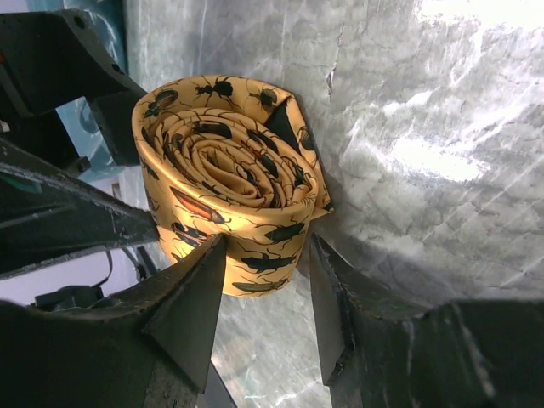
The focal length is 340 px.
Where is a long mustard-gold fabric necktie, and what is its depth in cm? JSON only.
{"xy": [225, 146], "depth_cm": 15.3}
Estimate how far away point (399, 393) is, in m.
0.05
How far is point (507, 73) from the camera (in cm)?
8.5
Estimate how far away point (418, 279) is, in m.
0.12
